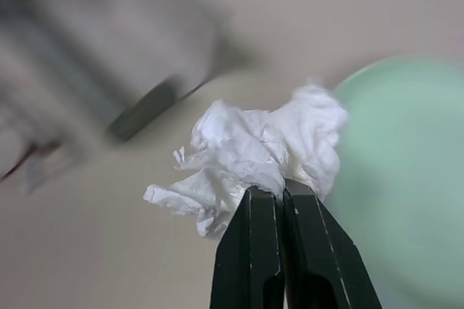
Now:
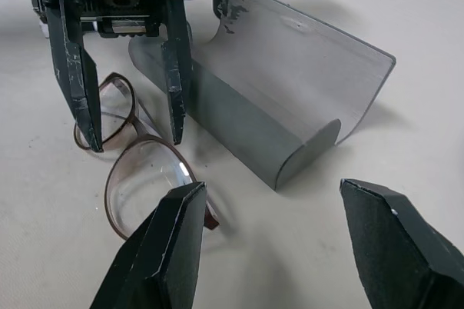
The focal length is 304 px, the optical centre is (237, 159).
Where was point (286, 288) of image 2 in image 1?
[118, 238]
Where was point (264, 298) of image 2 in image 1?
[100, 247]
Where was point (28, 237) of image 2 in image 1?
out of view
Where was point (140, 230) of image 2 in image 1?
on the gripper
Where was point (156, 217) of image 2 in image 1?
on the gripper
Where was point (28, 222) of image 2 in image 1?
out of view
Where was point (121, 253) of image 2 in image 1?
on the gripper
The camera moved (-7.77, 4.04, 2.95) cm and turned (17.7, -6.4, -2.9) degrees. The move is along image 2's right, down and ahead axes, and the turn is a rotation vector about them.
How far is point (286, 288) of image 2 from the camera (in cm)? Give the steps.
Same point in image 1: (118, 238)
Lens distortion: small
Without the rotation = (118, 238) rotated by (-17.7, 6.4, 2.9) degrees = (136, 339)
Disparity in x = 136 - 286 = -150 px
Pixels from centre = 136 - 237 = -101 px
Depth = (focal length · move right - pixels from centre · move ahead) / disparity = (304 · (-7.77) - (-101) · 2.95) / (-150) = (-2362.08 - (-297.95)) / (-150) = -2064.13 / (-150) = 13.8 cm
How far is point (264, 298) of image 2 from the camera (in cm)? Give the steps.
Same point in image 1: (100, 247)
Lens distortion: small
Without the rotation = (100, 247) rotated by (-17.7, 6.4, 2.9) degrees = (115, 348)
Disparity in x = 115 - 264 = -149 px
Pixels from centre = 115 - 237 = -122 px
Depth = (focal length · move right - pixels from centre · move ahead) / disparity = (304 · (-7.77) - (-122) · 2.95) / (-149) = (-2362.08 - (-359.9)) / (-149) = -2002.18 / (-149) = 13.4 cm
